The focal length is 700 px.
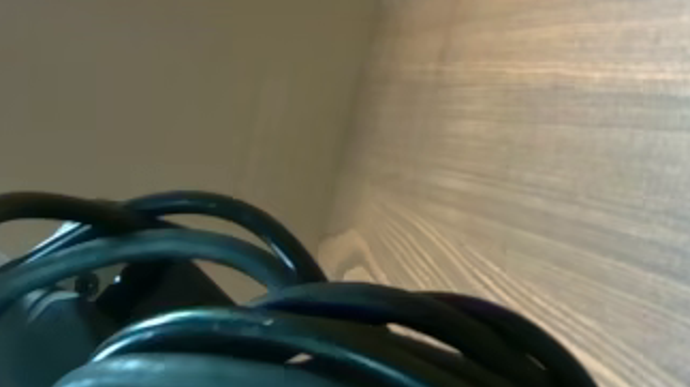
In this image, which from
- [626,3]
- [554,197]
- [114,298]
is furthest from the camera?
[554,197]

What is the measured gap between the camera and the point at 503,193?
18.01 inches

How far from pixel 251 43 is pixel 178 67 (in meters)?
0.088

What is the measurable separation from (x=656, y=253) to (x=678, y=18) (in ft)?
0.377

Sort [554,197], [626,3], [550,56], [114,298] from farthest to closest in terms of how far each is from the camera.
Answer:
[550,56] → [554,197] → [626,3] → [114,298]

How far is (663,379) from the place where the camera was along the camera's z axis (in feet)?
0.960

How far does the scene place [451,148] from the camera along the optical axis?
553mm

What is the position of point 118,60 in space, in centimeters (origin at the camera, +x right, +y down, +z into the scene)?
(-25.8, -15.1, 79.1)

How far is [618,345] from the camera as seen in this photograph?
0.323m

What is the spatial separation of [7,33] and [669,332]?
2.410ft

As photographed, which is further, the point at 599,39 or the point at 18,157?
the point at 18,157

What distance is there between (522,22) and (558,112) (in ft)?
0.324

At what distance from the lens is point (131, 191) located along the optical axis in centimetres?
82.3

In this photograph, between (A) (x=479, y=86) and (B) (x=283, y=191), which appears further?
(B) (x=283, y=191)

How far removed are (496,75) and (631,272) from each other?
214 millimetres

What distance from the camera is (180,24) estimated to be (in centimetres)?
79.5

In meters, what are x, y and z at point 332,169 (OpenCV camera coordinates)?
(-0.015, -0.030, 0.864)

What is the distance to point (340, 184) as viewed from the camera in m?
0.842

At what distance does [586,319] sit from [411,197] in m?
0.279

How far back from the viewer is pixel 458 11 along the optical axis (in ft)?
1.955

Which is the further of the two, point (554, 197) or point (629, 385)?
point (554, 197)

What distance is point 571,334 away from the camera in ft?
1.176

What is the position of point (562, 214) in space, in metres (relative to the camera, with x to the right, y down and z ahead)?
(0.123, 0.012, 0.387)
